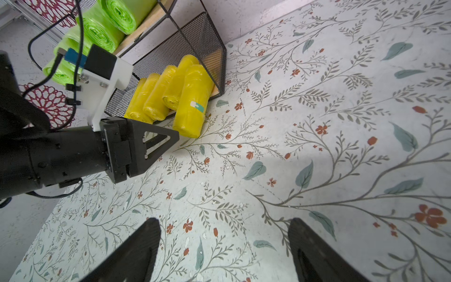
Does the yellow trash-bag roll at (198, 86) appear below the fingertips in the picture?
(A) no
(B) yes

A

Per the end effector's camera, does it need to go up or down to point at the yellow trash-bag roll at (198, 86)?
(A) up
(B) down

A

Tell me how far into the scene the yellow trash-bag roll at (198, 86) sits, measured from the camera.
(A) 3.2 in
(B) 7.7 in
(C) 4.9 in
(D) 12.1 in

D

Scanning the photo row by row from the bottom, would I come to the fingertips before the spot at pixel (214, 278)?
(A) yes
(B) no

B

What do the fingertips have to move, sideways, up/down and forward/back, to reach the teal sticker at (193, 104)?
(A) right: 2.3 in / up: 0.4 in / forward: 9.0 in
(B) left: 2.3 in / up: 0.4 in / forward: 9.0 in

B

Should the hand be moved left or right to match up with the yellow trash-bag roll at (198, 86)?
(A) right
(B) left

B

